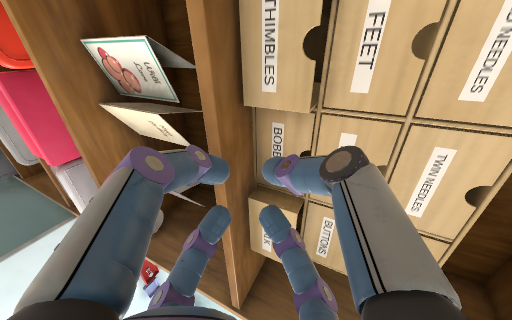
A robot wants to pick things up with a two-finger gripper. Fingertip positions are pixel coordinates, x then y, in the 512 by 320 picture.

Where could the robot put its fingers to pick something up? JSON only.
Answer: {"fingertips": [[160, 141], [173, 120]]}

